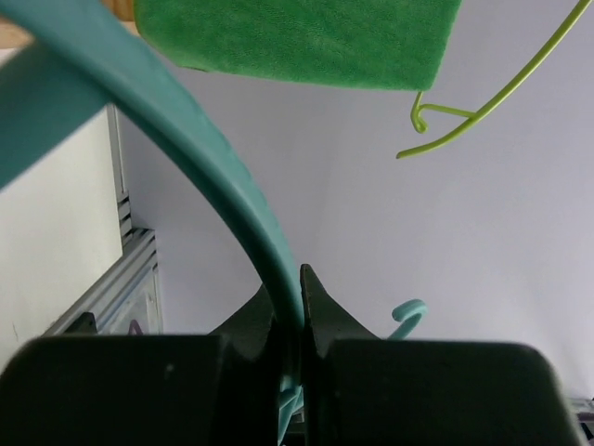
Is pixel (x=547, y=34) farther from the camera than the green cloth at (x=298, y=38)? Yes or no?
yes

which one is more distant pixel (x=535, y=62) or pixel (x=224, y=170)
pixel (x=535, y=62)

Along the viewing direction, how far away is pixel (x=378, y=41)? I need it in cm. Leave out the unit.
30.9

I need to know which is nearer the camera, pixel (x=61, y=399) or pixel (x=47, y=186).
pixel (x=61, y=399)

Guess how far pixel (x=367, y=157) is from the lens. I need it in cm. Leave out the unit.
57.4

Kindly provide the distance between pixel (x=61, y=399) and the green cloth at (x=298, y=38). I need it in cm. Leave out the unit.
32.5

